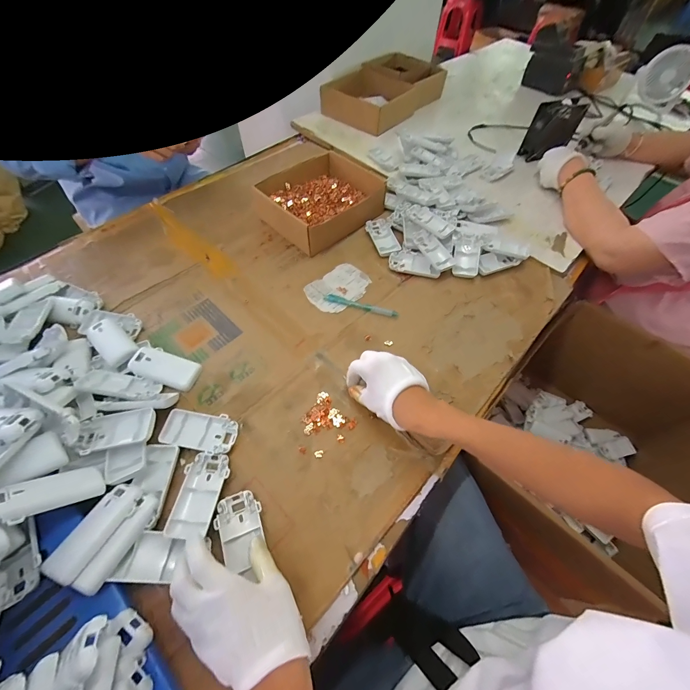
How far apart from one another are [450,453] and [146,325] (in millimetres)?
499

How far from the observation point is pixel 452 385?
0.482 meters

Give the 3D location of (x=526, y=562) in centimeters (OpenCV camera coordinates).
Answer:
(38.1, 45.5, 67.0)

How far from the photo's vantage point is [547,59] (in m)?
0.951

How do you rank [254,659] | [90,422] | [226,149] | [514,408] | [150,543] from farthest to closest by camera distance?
1. [226,149]
2. [514,408]
3. [90,422]
4. [150,543]
5. [254,659]

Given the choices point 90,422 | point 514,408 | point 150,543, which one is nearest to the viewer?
point 150,543

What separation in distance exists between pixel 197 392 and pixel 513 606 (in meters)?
0.522

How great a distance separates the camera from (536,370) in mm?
898

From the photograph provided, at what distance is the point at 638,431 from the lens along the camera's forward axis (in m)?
0.792

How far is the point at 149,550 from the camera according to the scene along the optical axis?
35.0 cm

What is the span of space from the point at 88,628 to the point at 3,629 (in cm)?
11.1

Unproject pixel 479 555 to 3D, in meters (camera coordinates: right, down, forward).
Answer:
(0.196, 0.306, 0.466)

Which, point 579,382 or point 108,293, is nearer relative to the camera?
point 108,293

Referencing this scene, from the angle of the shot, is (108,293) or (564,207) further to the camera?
(564,207)

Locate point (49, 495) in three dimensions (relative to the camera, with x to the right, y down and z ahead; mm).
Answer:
(-308, 157, 333)

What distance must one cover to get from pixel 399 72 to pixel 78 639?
1.254 metres

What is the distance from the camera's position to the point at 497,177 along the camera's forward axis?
73.3 cm

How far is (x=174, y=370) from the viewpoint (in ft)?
1.495

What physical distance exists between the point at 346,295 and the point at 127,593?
470 millimetres

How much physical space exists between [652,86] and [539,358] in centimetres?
87.4

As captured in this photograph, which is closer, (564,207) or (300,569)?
(300,569)

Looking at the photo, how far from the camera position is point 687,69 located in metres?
0.854

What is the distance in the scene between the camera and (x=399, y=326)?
529 mm
